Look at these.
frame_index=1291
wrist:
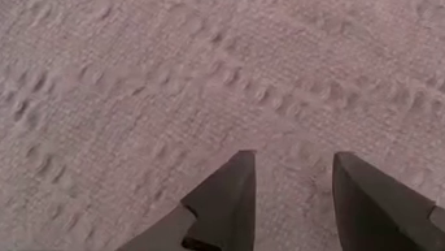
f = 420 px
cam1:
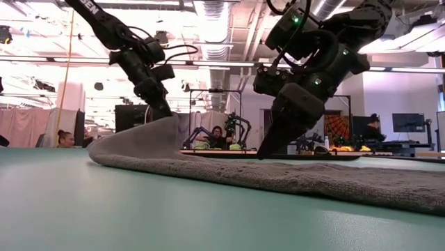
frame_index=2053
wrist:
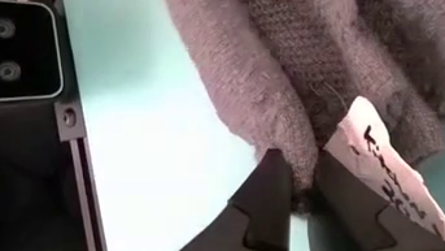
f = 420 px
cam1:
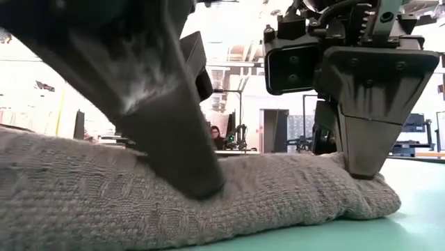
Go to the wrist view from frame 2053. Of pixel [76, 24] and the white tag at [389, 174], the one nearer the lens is the white tag at [389, 174].
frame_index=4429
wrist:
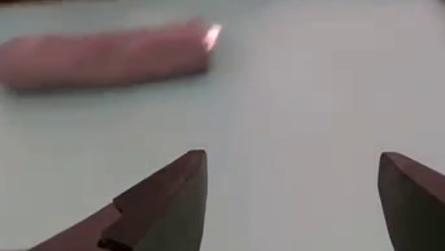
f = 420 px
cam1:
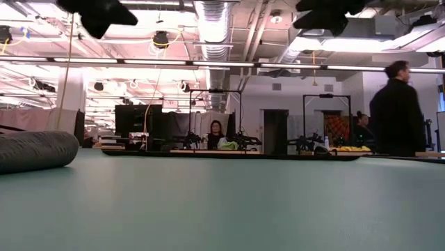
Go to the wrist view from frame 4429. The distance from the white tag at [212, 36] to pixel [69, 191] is 27.7 centimetres.
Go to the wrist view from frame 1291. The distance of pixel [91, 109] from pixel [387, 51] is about 9.9 centimetres.
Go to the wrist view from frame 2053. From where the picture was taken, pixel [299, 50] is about 10.9 centimetres away.
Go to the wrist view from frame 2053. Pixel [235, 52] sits 10.7 centimetres from the camera.
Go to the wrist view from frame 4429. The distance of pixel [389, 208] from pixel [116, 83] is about 52.0 centimetres.
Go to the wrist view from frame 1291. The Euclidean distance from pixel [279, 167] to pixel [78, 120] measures 6.8 centimetres.
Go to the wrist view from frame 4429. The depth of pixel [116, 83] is 57.8 centimetres.
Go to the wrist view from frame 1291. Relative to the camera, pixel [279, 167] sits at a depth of 12.9 centimetres.
